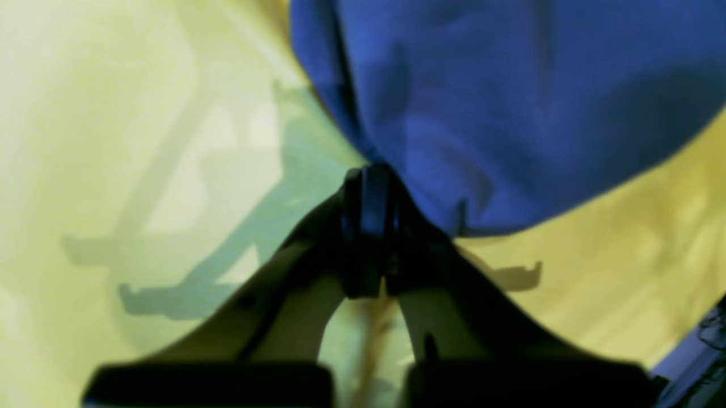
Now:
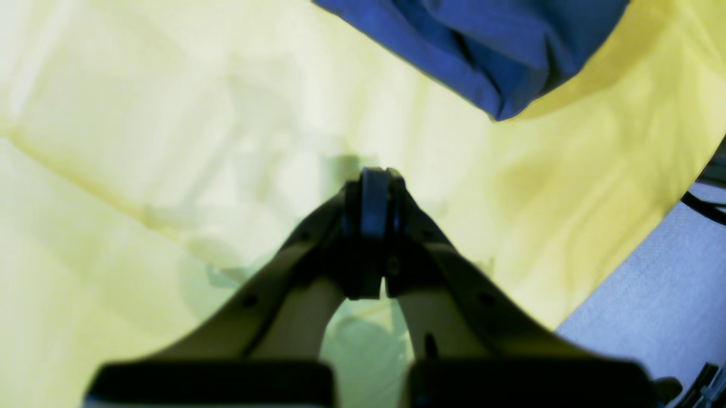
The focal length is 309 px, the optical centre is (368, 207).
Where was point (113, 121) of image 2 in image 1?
out of view
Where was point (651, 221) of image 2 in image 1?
[642, 338]
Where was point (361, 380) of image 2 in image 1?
out of view
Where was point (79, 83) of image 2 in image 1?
out of view
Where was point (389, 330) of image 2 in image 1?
out of view
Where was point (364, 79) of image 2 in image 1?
[268, 167]
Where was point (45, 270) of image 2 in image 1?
out of view
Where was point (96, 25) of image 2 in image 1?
out of view
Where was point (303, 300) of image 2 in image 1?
on the gripper
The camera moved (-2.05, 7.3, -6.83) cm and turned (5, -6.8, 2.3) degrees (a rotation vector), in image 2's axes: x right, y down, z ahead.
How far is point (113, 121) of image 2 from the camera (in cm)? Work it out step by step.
Match in image 1: out of view, so can't triangulate
Depth by eye ≈ 17.5 cm
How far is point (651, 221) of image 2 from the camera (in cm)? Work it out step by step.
Match in image 1: (642, 338)
Lens distortion: small
With the camera's turn undone = (642, 338) rotated by (-5, 6.8, -2.3) degrees = (738, 377)
Parallax in y = 377 − 221 = 156 px
Pixels from centre = 377 − 207 = 170 px
Depth = (focal length × move down − pixels from centre × move ahead) / parallax = (309 × 7.3 − 170 × (-6.83)) / 156 = (2255.7 − (-1161.1)) / 156 = 3416.8 / 156 = 21.9 cm
